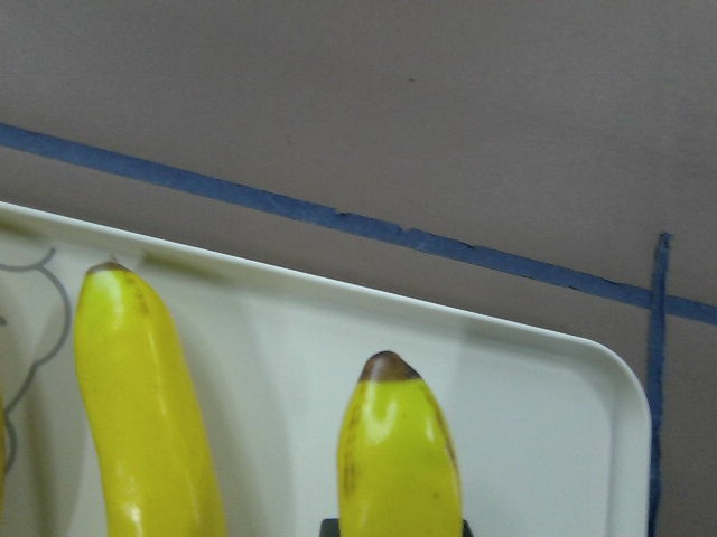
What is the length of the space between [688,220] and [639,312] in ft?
0.22

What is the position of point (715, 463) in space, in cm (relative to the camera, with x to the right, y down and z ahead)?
(18.7, 10.1, 27.2)

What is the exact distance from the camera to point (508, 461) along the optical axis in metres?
0.24

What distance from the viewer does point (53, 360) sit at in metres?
0.21

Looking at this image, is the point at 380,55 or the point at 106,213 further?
the point at 380,55

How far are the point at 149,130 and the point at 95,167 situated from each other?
0.03 metres

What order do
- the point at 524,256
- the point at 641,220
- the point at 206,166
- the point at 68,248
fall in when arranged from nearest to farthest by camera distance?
the point at 68,248
the point at 206,166
the point at 524,256
the point at 641,220

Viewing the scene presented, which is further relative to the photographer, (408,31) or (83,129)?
(408,31)

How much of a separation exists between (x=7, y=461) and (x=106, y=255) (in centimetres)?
8.9

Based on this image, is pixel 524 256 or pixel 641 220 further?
pixel 641 220

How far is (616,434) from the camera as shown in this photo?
0.849 feet

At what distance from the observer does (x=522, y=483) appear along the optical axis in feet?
0.80

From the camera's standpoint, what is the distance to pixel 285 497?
0.725ft

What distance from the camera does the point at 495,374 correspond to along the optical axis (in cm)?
25.2

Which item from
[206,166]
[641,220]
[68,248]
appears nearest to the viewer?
[68,248]

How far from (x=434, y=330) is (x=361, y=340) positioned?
36 millimetres

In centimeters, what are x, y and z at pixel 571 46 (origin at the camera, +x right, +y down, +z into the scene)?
(12.4, -13.2, 30.4)

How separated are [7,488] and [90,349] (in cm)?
7.6

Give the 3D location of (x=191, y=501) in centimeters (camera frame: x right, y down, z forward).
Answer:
(-5.5, 7.5, 16.9)

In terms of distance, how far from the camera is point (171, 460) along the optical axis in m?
0.17

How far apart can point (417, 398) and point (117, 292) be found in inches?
4.44

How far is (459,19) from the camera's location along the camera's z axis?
0.29 metres

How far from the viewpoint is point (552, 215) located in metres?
0.28
